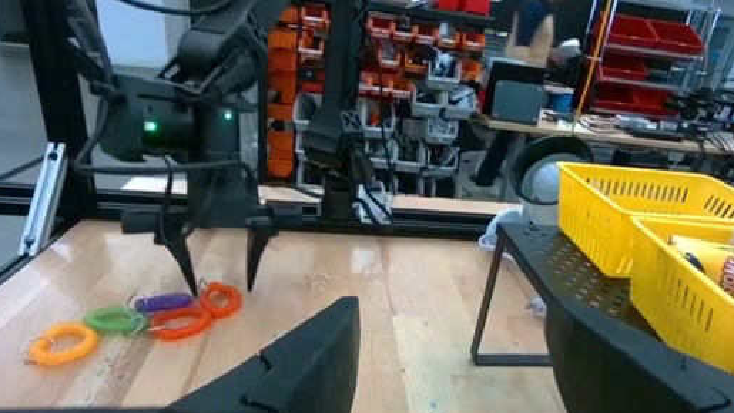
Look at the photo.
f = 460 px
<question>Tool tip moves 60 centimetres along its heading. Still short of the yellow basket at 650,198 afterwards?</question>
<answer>no</answer>
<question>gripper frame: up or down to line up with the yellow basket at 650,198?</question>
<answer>For pointing at the yellow basket at 650,198, the required vertical shift in the gripper's frame is down.</answer>
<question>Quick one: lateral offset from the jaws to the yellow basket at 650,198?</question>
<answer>The horizontal offset in the image from the tool tip to the yellow basket at 650,198 is 20.9 centimetres to the right.</answer>
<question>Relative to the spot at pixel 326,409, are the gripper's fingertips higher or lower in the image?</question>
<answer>In the image, the gripper's fingertips appear higher than the spot at pixel 326,409.</answer>
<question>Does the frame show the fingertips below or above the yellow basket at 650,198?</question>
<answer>The fingertips appear below the yellow basket at 650,198 in the frame.</answer>
